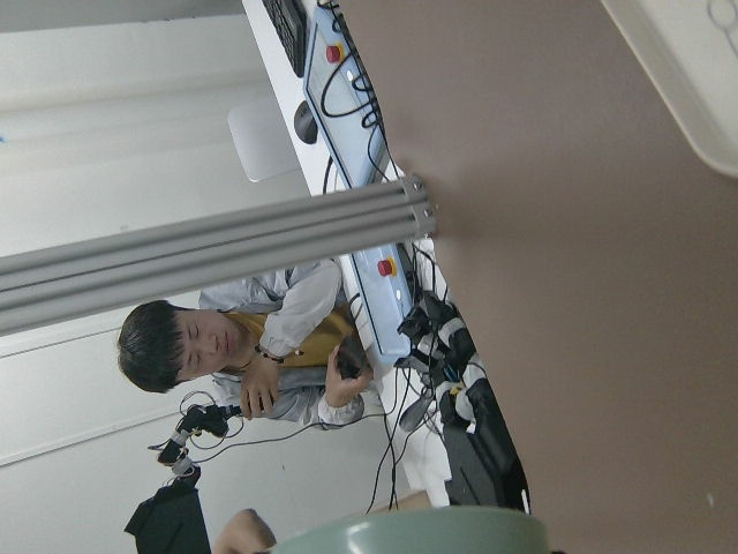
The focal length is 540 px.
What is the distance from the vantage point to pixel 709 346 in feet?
1.057

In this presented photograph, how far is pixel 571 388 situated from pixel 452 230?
0.659 feet

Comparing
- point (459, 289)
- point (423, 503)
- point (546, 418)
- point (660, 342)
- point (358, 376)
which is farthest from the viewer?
point (358, 376)

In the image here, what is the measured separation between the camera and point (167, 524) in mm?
967

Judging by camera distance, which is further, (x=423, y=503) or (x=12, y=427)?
(x=12, y=427)

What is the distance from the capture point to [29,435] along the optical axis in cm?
211.3

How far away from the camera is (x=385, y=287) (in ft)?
3.206

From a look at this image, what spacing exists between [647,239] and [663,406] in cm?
11.6

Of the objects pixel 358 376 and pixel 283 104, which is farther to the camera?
pixel 283 104

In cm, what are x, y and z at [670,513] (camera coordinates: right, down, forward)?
(21.4, 16.6, 38.0)

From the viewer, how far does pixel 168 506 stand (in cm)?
97.6

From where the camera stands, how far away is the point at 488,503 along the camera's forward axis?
0.580 m

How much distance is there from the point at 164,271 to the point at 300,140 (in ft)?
3.039

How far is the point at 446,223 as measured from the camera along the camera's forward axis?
1.872 ft

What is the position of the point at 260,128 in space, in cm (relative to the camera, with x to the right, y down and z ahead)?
(-41.1, -56.7, 201.1)

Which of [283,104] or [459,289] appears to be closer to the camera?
[459,289]

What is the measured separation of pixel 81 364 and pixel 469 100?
2.260 metres

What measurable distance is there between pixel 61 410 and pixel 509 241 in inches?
88.88

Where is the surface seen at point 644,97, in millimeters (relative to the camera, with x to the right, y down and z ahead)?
(165, -110, 323)

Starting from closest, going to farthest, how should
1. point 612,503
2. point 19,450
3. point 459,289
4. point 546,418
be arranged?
point 612,503 → point 546,418 → point 459,289 → point 19,450

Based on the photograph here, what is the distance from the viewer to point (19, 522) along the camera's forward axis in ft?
6.616

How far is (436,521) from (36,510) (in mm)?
2425

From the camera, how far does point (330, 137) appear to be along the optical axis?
3.465 feet
